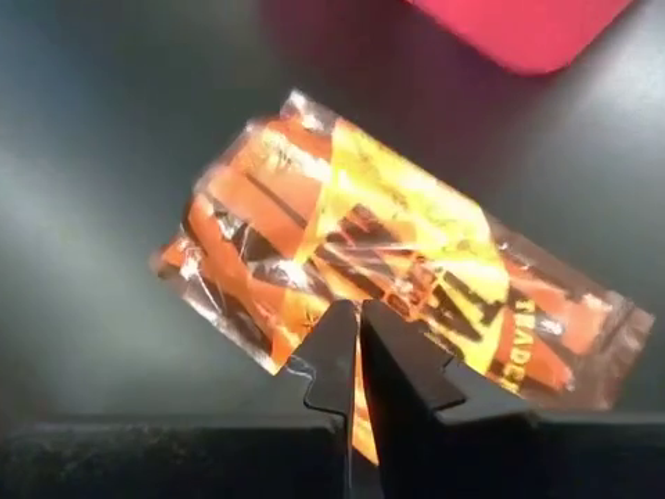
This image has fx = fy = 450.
<question>Give me the range from the camera to the flat orange-brown packet at (394,264).</question>
<answer>Approximately 13.1 centimetres</answer>
<question>Guess how far the point at (33,69) is from the lens.</question>
<answer>Approximately 16.8 centimetres</answer>
<question>does the camera sit more than 10 centimetres from the point at (319,38)</question>
<answer>Yes</answer>
<question>Guess how far the point at (419,153) is from the lens.</question>
<answer>Approximately 15.4 centimetres</answer>
<question>Is the point at (535,154) more than 6 centimetres from where the picture was taken?</question>
<answer>Yes</answer>
<question>For this image, is the camera closer to the point at (79,320) or not, when compared with the point at (173,96)?</question>
<answer>Yes</answer>
<question>What's the camera's distance to the point at (15,175)?</question>
<answer>Approximately 15.3 centimetres</answer>
